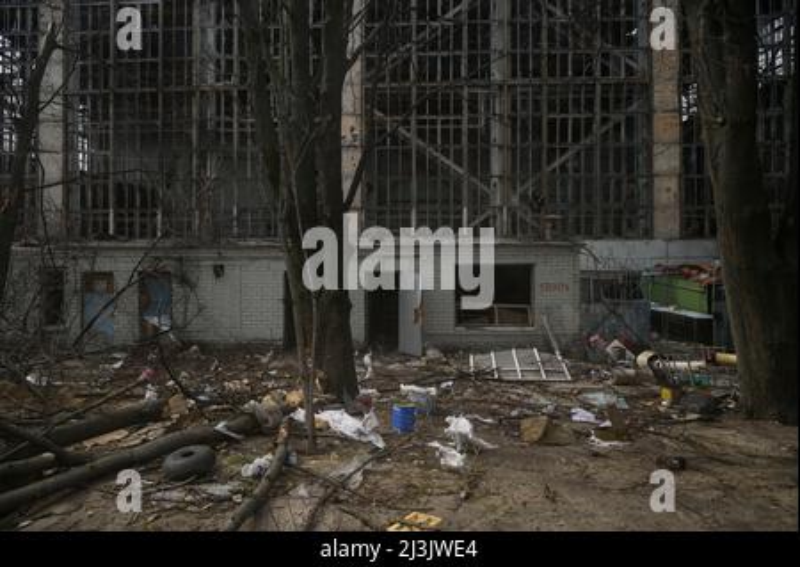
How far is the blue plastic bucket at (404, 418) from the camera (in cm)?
632.0
